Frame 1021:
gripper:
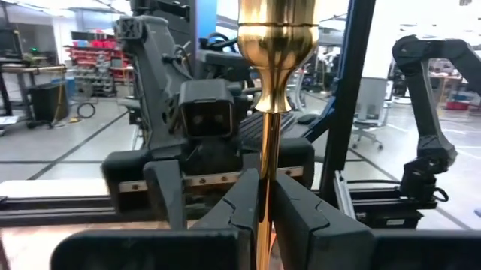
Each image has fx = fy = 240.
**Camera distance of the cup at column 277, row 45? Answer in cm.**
Around 7.7cm.

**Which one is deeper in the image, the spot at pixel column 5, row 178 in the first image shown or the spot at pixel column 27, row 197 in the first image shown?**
The spot at pixel column 5, row 178 in the first image shown.

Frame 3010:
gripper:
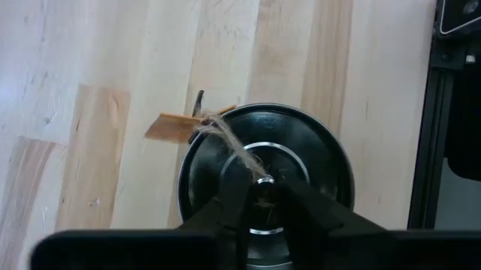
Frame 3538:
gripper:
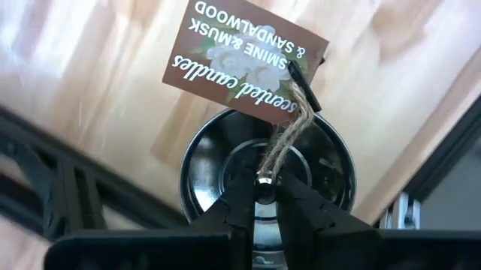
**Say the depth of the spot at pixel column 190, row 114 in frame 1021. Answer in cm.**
Around 20.1cm.

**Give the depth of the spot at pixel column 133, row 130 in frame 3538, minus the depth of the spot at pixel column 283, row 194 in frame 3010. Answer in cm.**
11.1cm.

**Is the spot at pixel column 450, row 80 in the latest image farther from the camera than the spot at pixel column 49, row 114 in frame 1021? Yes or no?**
No.

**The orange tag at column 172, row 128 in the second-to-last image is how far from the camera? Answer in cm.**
Around 18.9cm.

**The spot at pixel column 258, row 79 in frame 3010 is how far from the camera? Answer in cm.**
Around 19.0cm.

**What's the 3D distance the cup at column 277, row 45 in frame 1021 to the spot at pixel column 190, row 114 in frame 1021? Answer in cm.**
Around 13.5cm.

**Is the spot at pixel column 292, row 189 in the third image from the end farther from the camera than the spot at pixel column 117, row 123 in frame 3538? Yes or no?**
No.

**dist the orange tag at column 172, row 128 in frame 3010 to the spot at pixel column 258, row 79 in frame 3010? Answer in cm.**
Around 7.8cm.

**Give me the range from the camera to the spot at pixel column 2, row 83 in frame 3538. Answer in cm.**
Around 19.3cm.

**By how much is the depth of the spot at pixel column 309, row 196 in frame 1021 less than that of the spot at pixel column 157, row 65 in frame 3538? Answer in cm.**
11.1cm.

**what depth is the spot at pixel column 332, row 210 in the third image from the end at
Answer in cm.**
Around 6.8cm.

